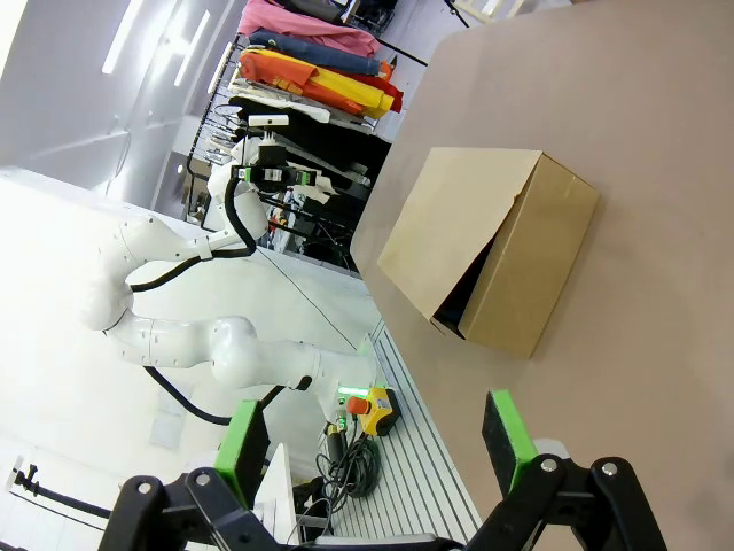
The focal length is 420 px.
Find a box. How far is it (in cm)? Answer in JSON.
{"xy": [483, 246], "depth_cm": 36.1}
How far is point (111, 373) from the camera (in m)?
1.930
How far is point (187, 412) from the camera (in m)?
2.179
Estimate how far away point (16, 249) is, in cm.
148.0
